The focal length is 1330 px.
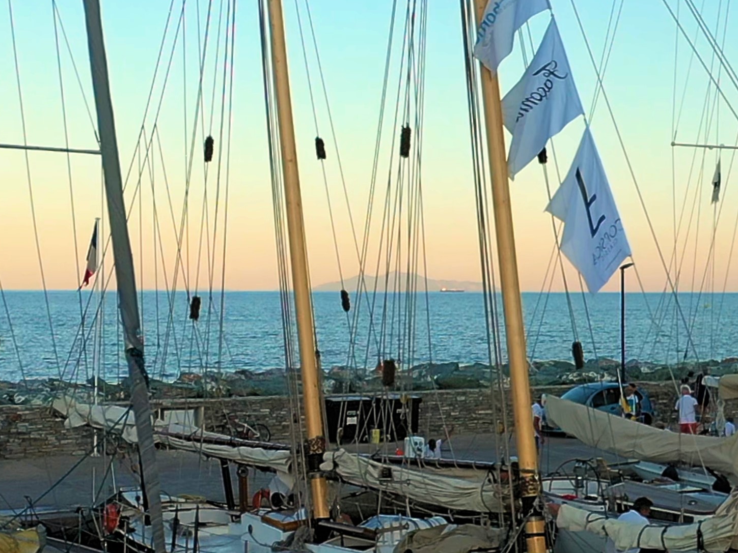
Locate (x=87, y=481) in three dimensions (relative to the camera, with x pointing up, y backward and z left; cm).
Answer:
(-401, -2703, 536)

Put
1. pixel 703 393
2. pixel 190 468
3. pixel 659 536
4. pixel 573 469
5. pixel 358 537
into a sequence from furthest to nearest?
pixel 703 393 > pixel 190 468 > pixel 573 469 > pixel 358 537 > pixel 659 536

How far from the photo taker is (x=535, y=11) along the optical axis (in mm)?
14108

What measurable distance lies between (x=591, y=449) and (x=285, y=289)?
15.4 m

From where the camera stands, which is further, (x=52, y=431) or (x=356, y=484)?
(x=52, y=431)

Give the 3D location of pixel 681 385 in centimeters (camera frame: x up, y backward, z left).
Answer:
(-241, -2885, -687)

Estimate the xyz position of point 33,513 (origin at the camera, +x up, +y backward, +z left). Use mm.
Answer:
(-3327, -19562, 4606)

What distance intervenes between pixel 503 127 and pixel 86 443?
18405 mm

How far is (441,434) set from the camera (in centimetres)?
3310

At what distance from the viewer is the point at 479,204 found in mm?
15329

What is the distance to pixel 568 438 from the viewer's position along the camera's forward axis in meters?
33.4

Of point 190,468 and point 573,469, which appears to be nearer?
point 573,469

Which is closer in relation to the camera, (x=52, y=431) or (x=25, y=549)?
(x=25, y=549)

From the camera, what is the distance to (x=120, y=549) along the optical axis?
18236 millimetres

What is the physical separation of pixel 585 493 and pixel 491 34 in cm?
755

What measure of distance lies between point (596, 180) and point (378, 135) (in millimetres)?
7918

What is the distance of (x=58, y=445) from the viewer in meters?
31.0

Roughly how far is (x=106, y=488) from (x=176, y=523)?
27.8ft

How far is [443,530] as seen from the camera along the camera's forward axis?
1501 cm

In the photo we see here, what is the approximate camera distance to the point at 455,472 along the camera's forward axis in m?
17.3

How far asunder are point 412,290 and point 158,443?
5.16 m

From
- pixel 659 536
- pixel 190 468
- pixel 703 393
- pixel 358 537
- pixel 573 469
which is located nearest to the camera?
pixel 659 536

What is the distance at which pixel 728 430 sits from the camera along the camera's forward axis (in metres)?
21.1
